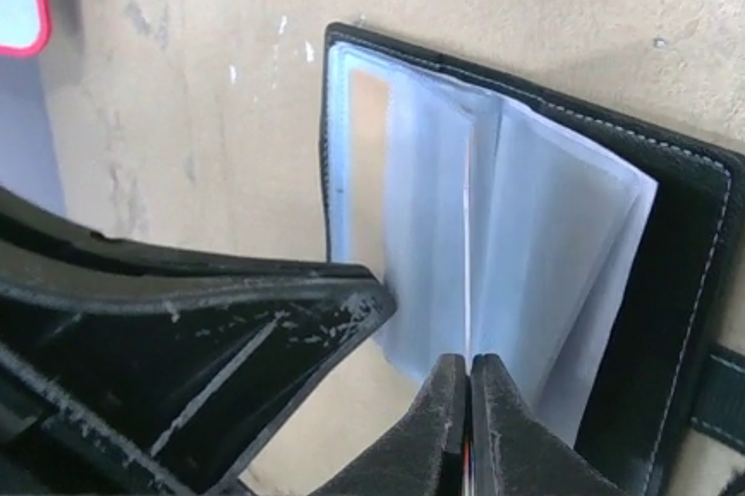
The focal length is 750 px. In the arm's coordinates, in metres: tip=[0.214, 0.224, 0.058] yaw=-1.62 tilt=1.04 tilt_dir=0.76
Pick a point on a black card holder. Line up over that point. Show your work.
Black card holder: at (678, 387)
Where the gripper would land: (605, 329)
Error right in the image ~ 0.020 m
Error up in the image ~ -0.008 m
Image right, in the arm's axes = (cos(yaw), sin(yaw)) = (cos(-1.62), sin(-1.62)) = (-0.049, -0.999)
Image up, in the arm's axes = (-sin(yaw), cos(yaw)) = (0.999, -0.049)
Move = error right * image right + error up * image up = 0.020 * (-0.049, -0.999) + (-0.008) * (0.999, -0.049) = (-0.009, -0.020) m
Target = tip + move = (0.214, 0.224) + (-0.009, -0.020) = (0.205, 0.204) m
Distance to move = sqrt((-0.009)**2 + (-0.020)**2) = 0.022 m
Already lined up (within 0.02 m)? 0.022 >= 0.02, so no
